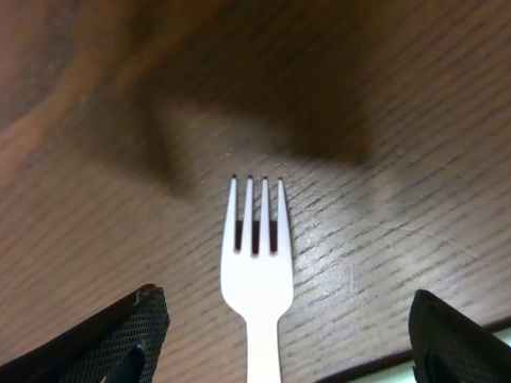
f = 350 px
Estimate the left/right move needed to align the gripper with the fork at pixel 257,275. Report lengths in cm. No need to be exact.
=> 1 centimetre to the left.
